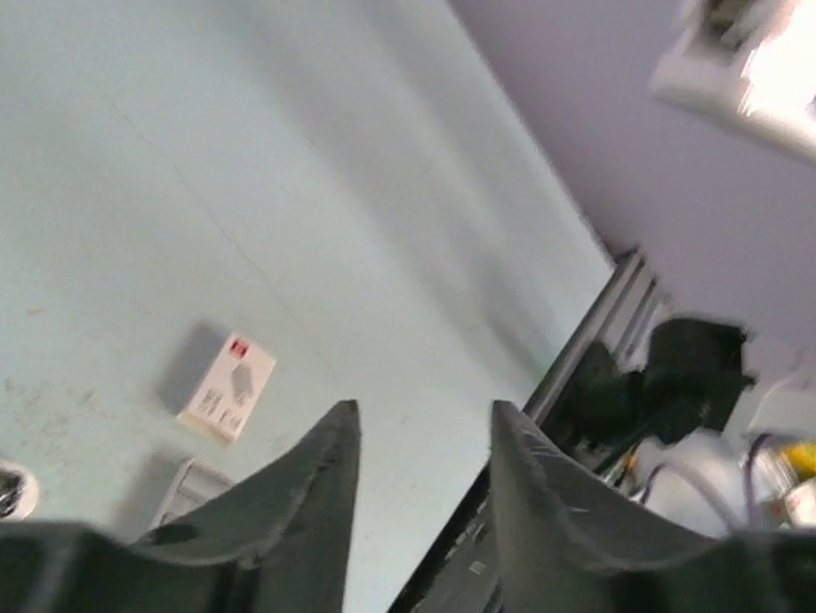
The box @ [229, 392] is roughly 3 centimetres across.
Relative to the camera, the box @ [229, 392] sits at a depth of 33 centimetres.
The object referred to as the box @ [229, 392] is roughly 6 centimetres long.
